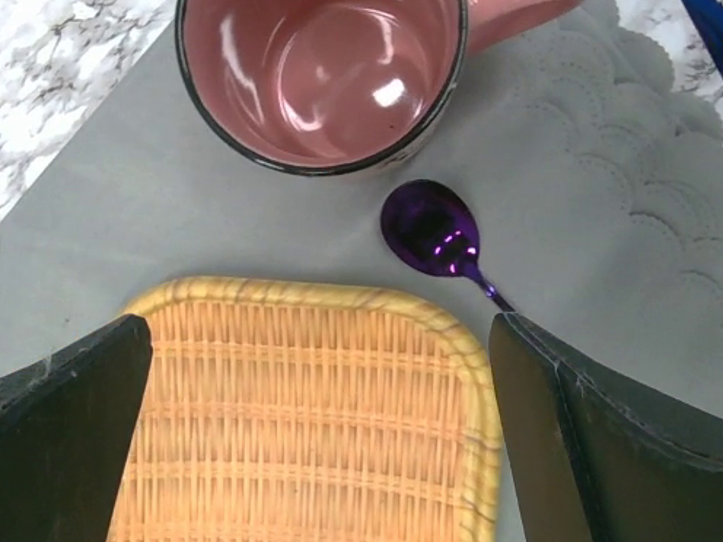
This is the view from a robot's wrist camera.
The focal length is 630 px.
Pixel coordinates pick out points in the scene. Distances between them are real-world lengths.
Distance (the spot at (389,445), the spot at (156,95)) ... 21 cm
range the mug located at (321,28) to the soft grey cloth placemat located at (633,228) ... 17 cm
the mug located at (321,28) z distance from camera ... 29 cm
measured depth of the soft grey cloth placemat located at (633,228) ... 29 cm
farther from lens, the spot at (309,206) or the spot at (658,461) ... The spot at (309,206)
